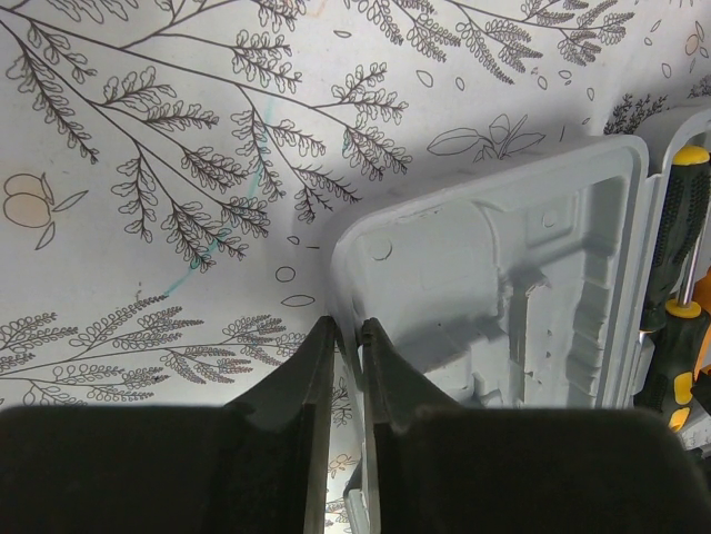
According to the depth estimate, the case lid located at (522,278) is 164 mm from the camera.
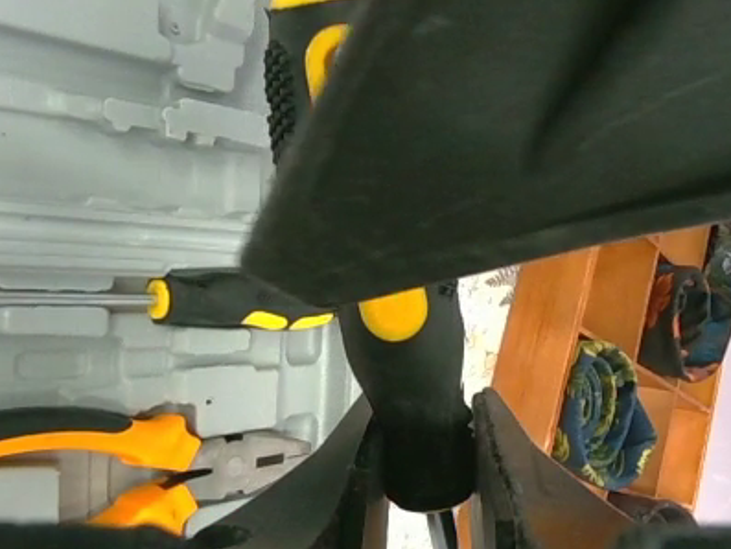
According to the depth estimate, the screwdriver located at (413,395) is 110 mm from the camera.
